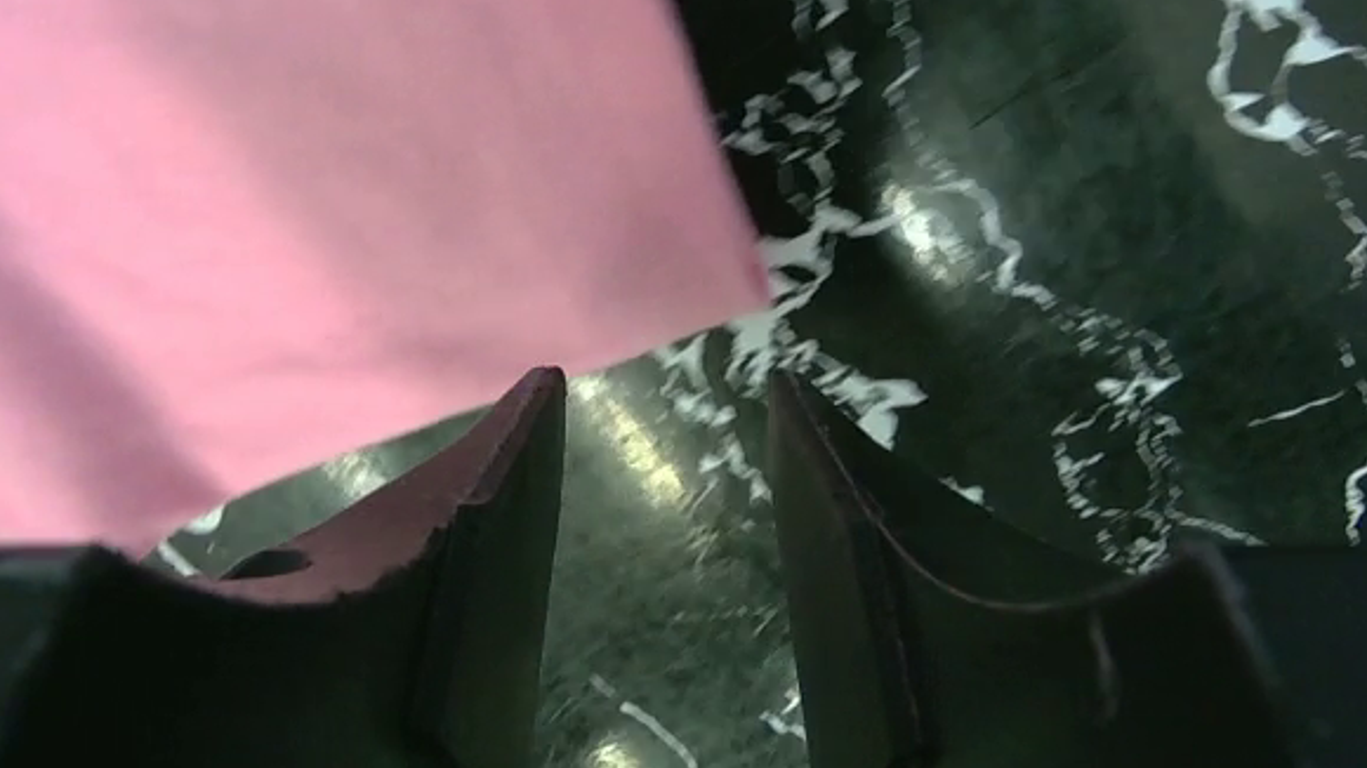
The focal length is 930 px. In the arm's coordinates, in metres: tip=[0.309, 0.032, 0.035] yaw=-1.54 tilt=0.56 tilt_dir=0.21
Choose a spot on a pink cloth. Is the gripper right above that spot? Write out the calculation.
Pink cloth: pixel (312, 133)
Going straight down, the gripper lands at: (677, 342)
Gap right in the image ≈ -0.065 m
Gap up in the image ≈ 0.039 m
Image right, in the arm's axes = (cos(yaw), sin(yaw)) = (cos(-1.54), sin(-1.54)) = (0.031, -1.000)
Image up, in the arm's axes = (-sin(yaw), cos(yaw)) = (1.000, 0.031)
Move = gap right × image right + gap up × image up = -0.065 × (0.031, -1.000) + 0.039 × (1.000, 0.031) = (0.037, 0.066) m
New position = tip + move = (0.309, 0.032) + (0.037, 0.066) = (0.346, 0.098) m
Length of the move = √(0.037² + 0.066²) = 0.076 m
Lined up (within 0.02 m)? 0.076 ≥ 0.02, so no
